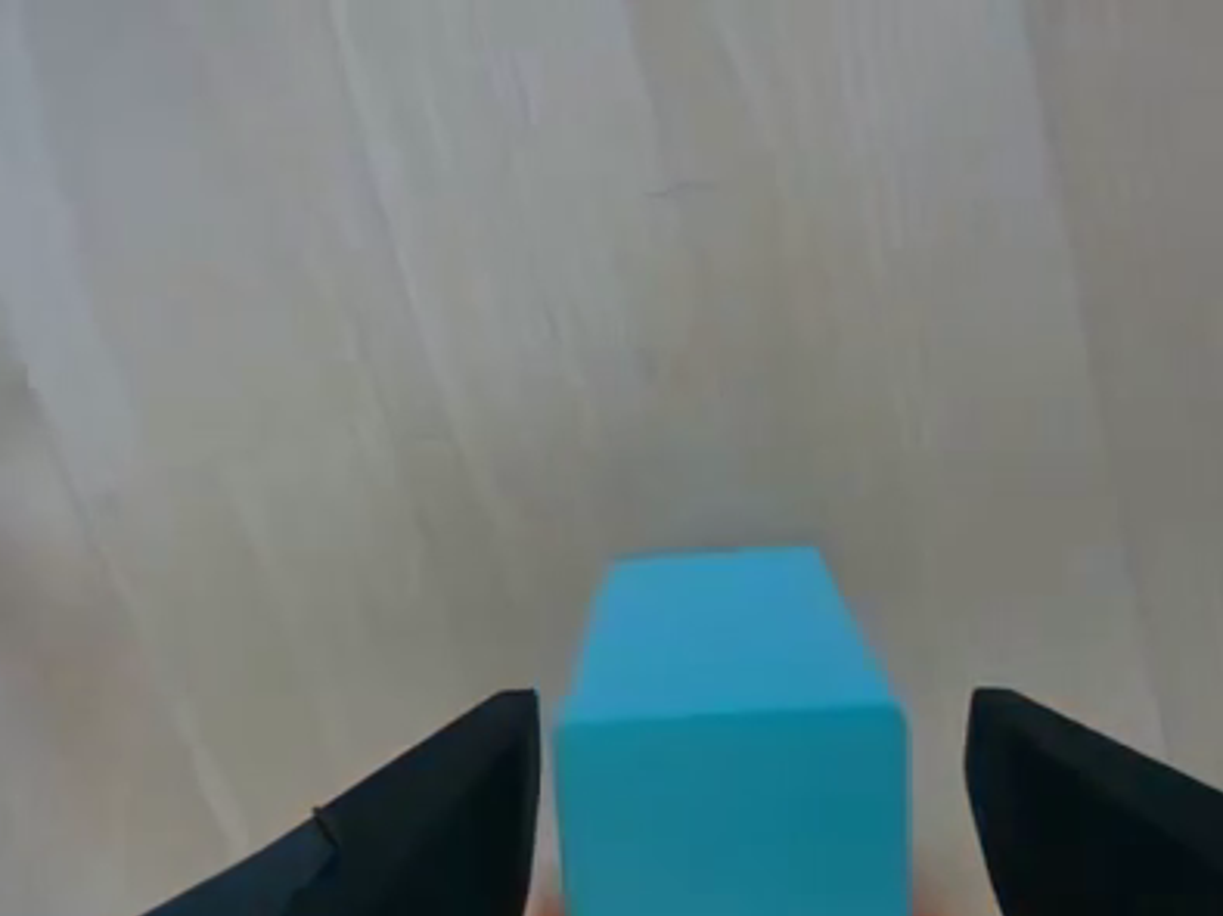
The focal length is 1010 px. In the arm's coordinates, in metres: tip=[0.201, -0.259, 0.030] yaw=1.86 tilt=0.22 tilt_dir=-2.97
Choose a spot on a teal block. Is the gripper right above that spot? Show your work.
Teal block: pixel (731, 771)
Where the gripper would land: (741, 743)
Error right in the image ≈ -0.002 m
Error up in the image ≈ 0.003 m
Image right, in the arm's axes = (cos(yaw), sin(yaw)) = (cos(1.86), sin(1.86)) = (-0.285, 0.958)
Image up, in the arm's axes = (-sin(yaw), cos(yaw)) = (-0.958, -0.285)
Move = error right * image right + error up * image up = -0.002 * (-0.285, 0.958) + 0.003 * (-0.958, -0.285) = (-0.002, -0.003) m
Target = tip + move = (0.201, -0.259) + (-0.002, -0.003) = (0.199, -0.262) m
Distance to move = sqrt((-0.002)^2 + (-0.003)^2) = 0.004 m
Lined up (within 0.02 m)? 0.004 < 0.02, so yes
